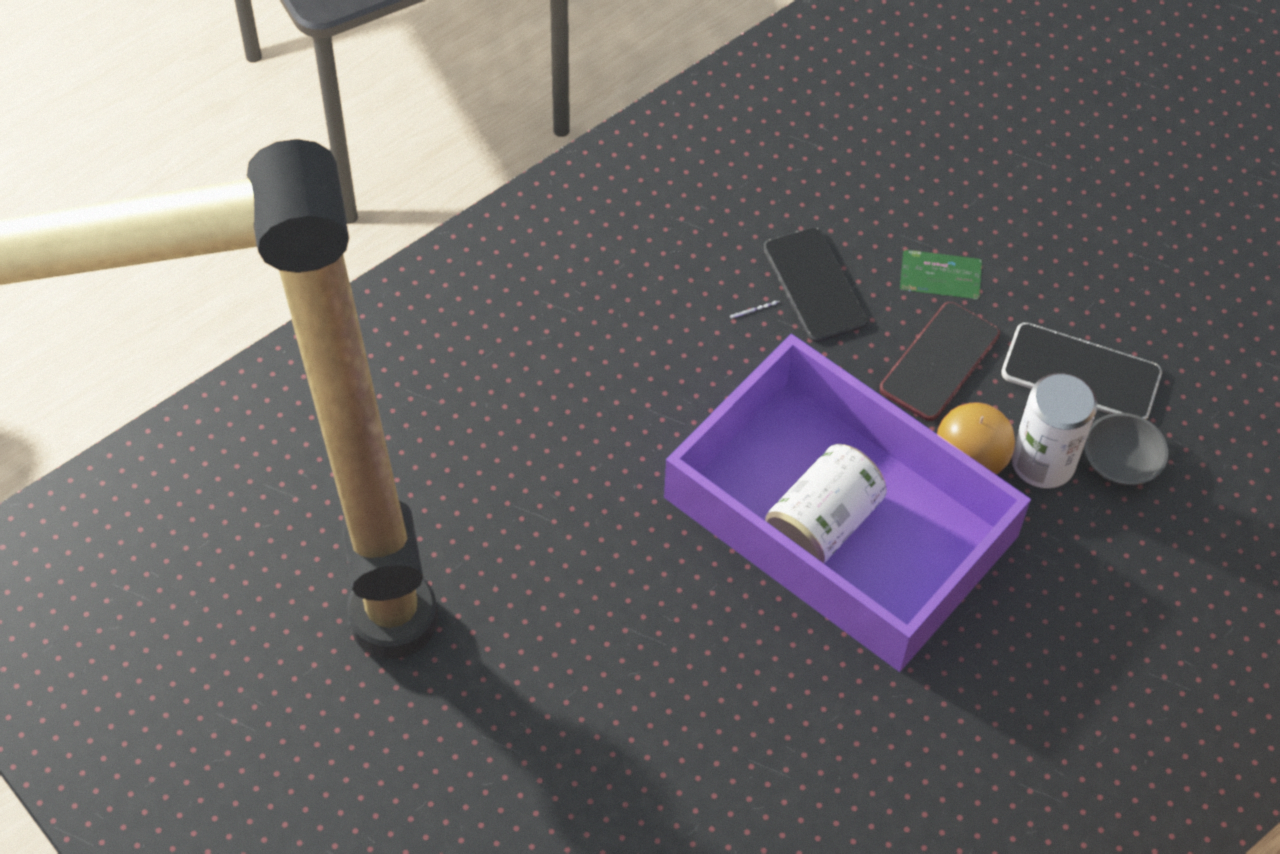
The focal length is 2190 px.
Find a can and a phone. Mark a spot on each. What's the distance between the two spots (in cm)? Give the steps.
Can: pixel (1054, 430), depth ≈ 215.6 cm
Phone: pixel (1086, 361), depth ≈ 232.7 cm
Gap in the image plane ≈ 9.8 cm
Depth gap = 232.7 - 215.6 = 17.1 cm
Straight-line distance = √(gap in the image plane² + depth gap²) = √(9.8² + 17.1²) = 19.7 cm
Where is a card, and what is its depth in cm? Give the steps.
Position in the image: (941, 274)
Edges: (902, 269), (979, 279)
Span in pixels = √((979 - 902)² + (279 - 269)²) = 78 px
Actual span ≈ 8.5 cm
Distance = focal length × actual span / span in pixels = 2190 × 8.5 / 78 = 238.7 cm
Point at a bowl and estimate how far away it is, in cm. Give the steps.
Position in the image: (1126, 449)
Edges: (1114, 482), (1138, 416)
Span in pixels = √((1138 - 1114)² + (482 - 416)²) = 70 px
Actual span ≈ 7.6 cm
Distance = focal length × actual span / span in pixels = 2190 × 7.6 / 70 = 237.8 cm
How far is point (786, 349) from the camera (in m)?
2.247
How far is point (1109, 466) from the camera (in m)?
2.263
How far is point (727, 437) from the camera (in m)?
2.258
